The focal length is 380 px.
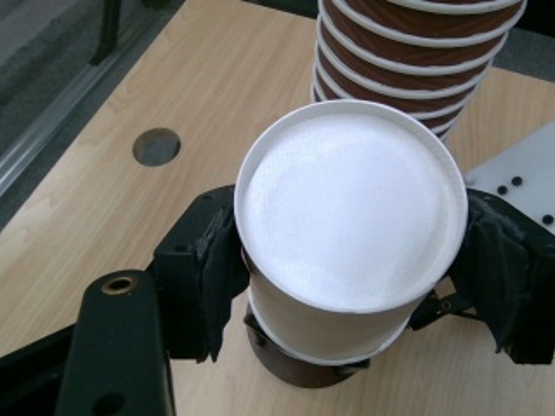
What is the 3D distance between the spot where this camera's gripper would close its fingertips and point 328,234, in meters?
0.028

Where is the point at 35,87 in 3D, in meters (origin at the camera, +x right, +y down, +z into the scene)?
(-0.801, -0.401, 1.312)

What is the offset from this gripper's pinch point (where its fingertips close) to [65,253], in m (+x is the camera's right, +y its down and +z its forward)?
(-0.207, 0.034, 0.238)

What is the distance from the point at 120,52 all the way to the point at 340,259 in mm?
1432

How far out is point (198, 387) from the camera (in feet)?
0.965

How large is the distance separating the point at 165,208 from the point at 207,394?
0.555 ft

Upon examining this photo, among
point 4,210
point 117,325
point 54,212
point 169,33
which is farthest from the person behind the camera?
point 4,210

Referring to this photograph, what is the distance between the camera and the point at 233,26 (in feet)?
1.597

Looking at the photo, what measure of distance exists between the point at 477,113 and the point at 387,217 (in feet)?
1.297

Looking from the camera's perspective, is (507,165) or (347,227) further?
(507,165)

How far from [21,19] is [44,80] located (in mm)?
327

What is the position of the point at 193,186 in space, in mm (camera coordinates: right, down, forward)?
(-82, -21, 378)

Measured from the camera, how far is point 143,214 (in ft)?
1.201

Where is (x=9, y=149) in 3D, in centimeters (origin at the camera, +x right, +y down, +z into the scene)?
(-76.1, -16.6, 113.0)

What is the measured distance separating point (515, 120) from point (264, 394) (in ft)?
1.260

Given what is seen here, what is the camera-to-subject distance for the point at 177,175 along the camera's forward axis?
384 mm

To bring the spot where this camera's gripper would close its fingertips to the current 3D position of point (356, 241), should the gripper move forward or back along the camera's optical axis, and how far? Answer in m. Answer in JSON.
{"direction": "back", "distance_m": 0.028}

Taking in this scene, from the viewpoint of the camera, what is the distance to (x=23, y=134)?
1.158 metres

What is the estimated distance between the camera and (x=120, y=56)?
1.297 m

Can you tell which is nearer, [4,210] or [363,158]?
[363,158]

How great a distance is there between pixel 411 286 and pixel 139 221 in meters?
0.326

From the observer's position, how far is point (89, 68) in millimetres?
1273

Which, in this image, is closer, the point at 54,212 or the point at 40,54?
the point at 54,212

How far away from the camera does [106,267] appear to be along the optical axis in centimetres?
34.3

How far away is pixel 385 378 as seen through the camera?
0.289m

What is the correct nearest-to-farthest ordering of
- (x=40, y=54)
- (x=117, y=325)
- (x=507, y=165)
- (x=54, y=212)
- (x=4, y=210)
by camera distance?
(x=117, y=325), (x=507, y=165), (x=54, y=212), (x=4, y=210), (x=40, y=54)

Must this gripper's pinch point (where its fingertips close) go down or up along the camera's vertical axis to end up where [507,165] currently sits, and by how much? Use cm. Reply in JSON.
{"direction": "up", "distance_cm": 2.8}
